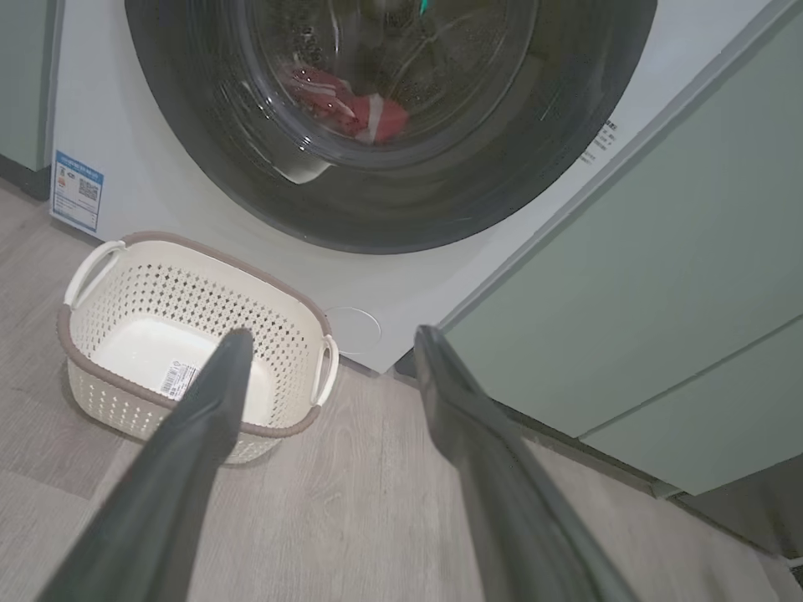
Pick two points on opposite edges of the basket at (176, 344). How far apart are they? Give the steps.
True span: about 31.2 cm
Opposite edges: (65, 296), (321, 406)
Apparent span = sqrt((321 - 65)^2 + (406 - 296)^2) = 279 px
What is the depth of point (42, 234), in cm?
65.3
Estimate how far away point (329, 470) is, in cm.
64.8
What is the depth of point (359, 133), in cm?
57.5
